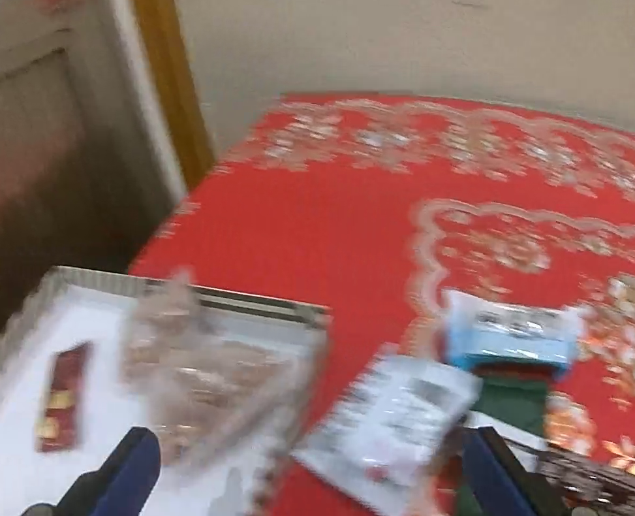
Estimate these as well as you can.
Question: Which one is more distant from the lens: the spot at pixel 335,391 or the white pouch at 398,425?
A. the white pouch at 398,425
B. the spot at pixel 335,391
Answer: B

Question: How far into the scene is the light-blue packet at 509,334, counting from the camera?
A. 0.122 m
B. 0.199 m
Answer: B

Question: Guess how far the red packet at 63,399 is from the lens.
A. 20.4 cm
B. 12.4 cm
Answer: A

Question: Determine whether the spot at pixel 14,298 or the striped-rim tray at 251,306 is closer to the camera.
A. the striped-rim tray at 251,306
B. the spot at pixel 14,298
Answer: A

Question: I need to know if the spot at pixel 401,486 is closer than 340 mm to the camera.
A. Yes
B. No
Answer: A

